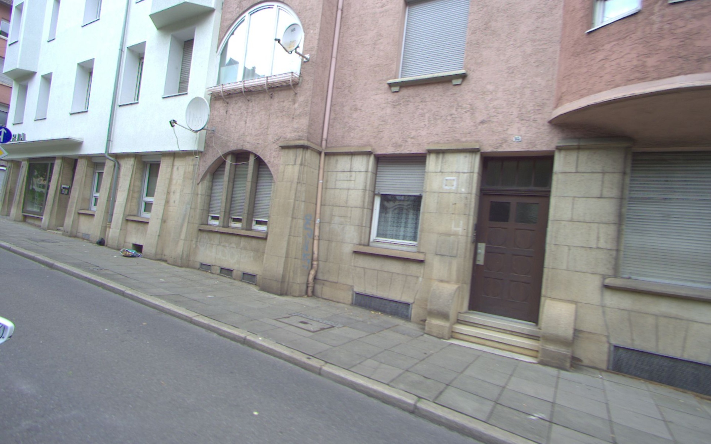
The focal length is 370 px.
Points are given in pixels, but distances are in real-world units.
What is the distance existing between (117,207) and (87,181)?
9.54 feet

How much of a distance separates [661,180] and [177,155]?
35.3ft

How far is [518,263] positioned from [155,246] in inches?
362

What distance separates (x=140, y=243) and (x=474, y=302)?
31.3 ft

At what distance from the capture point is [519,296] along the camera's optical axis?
6330 mm

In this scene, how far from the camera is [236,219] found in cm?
969

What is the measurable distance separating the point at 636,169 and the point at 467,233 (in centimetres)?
266

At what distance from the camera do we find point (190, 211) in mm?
9601

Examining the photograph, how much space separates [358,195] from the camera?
778 cm

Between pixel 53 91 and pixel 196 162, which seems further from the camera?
pixel 53 91

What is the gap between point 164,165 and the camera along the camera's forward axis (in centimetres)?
1045

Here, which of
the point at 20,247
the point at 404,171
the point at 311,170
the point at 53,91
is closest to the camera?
the point at 404,171

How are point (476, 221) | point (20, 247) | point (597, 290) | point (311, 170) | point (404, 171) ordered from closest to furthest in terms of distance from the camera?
point (597, 290) < point (476, 221) < point (404, 171) < point (311, 170) < point (20, 247)

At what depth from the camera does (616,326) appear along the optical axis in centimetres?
531

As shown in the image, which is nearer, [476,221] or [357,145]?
[476,221]

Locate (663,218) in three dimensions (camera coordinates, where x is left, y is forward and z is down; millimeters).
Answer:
(-4494, 5355, -184)

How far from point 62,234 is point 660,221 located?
1685 cm

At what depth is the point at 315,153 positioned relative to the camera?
26.6 feet

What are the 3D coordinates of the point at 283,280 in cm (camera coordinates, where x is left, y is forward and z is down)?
(154, 768, 98)

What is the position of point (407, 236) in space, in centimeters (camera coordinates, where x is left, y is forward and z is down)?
(-108, 777, 10)

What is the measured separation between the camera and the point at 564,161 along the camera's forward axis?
19.1ft

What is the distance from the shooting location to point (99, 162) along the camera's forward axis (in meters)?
13.0

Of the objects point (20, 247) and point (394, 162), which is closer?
point (394, 162)
